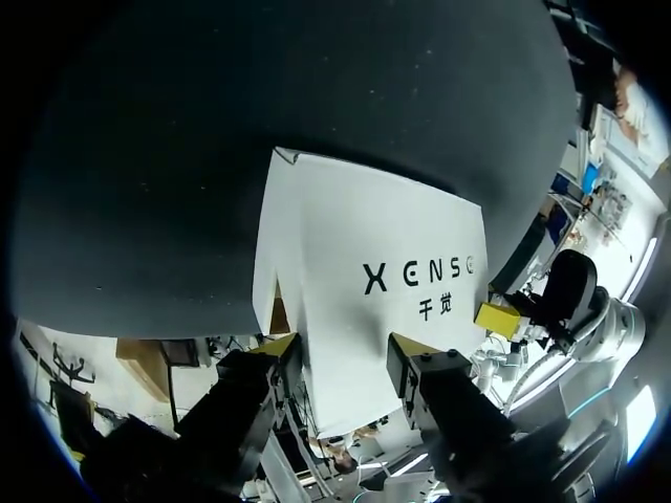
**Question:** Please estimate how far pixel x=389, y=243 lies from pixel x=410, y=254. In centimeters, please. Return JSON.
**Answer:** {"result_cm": 2.2}

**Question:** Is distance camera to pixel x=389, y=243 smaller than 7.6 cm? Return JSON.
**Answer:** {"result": false}

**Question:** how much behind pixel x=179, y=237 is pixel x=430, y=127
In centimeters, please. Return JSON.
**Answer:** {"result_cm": 3.1}

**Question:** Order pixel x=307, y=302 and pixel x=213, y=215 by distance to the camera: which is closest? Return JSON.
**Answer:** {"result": "pixel x=307, y=302"}

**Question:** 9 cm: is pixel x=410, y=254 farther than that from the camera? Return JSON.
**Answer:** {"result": true}

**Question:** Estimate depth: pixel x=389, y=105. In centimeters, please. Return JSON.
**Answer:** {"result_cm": 13.0}

